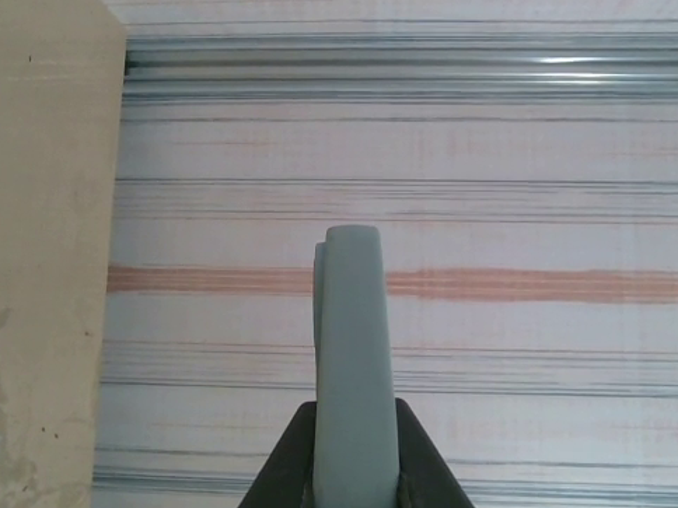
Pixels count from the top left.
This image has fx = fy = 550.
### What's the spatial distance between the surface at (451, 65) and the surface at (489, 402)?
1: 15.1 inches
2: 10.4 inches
1

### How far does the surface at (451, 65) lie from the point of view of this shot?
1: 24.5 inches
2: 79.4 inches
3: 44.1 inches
1

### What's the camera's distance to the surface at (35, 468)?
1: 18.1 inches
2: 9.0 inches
1

